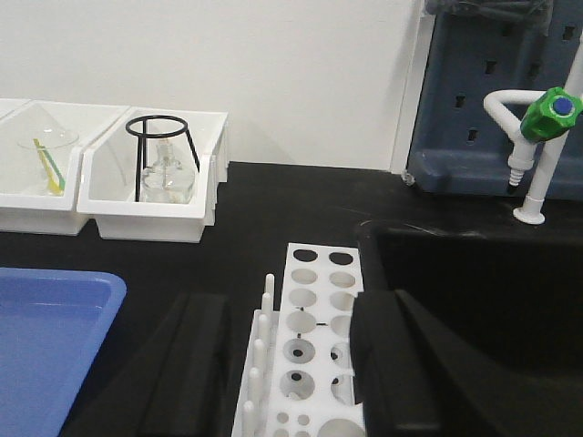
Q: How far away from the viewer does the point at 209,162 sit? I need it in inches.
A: 22.4
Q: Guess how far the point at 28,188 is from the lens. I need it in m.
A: 0.678
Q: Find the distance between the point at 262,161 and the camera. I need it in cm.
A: 83.7
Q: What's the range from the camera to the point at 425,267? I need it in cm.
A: 67.2
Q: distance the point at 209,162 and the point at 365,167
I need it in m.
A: 0.361
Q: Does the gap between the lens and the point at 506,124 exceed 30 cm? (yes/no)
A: Yes
